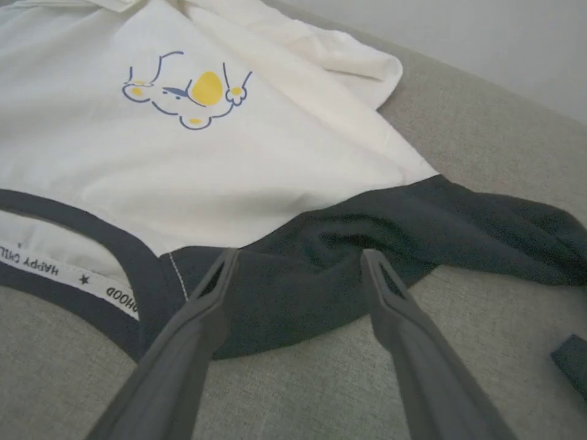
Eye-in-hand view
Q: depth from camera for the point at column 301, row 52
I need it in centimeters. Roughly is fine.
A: 24
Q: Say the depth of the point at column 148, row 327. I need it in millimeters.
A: 134
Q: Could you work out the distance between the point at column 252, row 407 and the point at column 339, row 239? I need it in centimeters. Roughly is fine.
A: 9
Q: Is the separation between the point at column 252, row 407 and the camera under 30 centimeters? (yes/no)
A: yes
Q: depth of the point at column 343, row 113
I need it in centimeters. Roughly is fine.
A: 20
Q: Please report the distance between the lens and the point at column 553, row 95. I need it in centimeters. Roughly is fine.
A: 40
